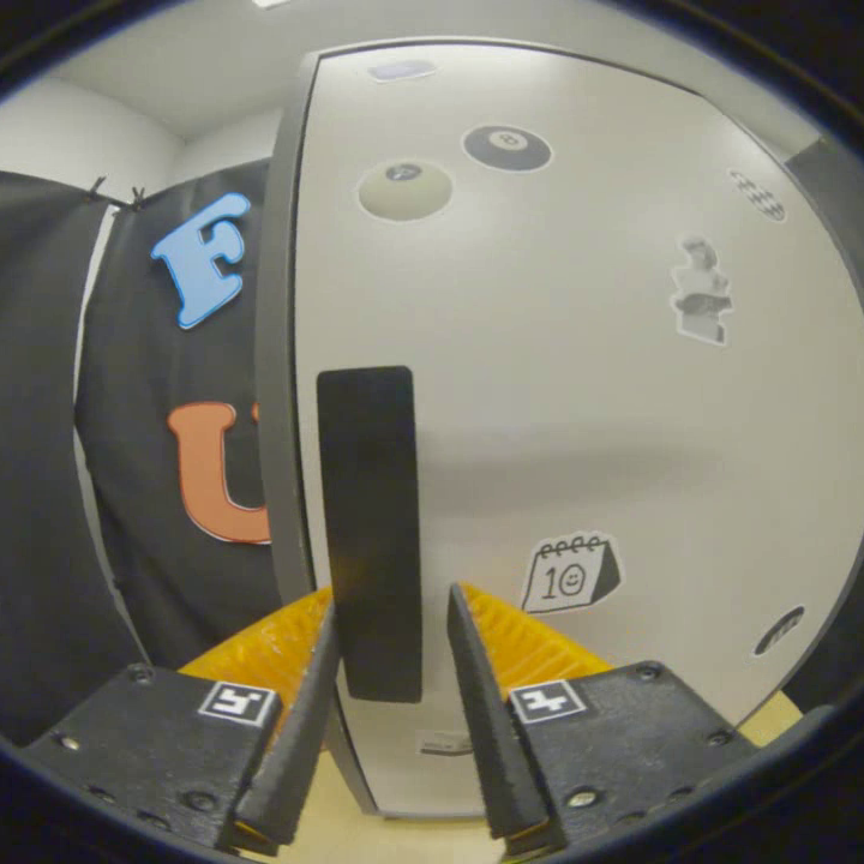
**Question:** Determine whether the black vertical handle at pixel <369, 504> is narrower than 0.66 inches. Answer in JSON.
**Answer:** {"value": false}

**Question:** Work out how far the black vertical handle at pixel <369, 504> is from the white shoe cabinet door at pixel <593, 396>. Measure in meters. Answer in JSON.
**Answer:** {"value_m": 0.095}

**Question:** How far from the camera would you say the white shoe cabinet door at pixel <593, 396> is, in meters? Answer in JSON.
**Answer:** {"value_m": 0.134}

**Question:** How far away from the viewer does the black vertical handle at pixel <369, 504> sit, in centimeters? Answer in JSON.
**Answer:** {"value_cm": 11.8}

